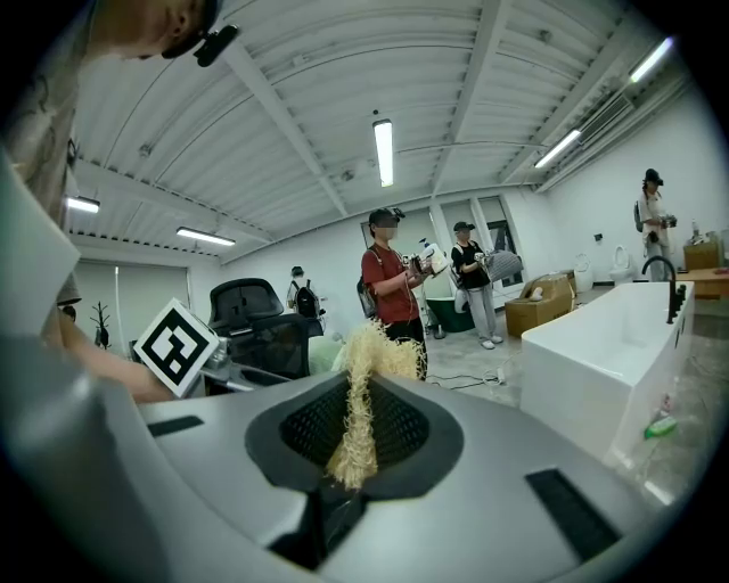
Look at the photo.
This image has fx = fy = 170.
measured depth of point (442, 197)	331 cm
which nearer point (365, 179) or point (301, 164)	point (301, 164)
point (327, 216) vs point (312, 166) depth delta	167 cm
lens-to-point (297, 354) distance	73 cm
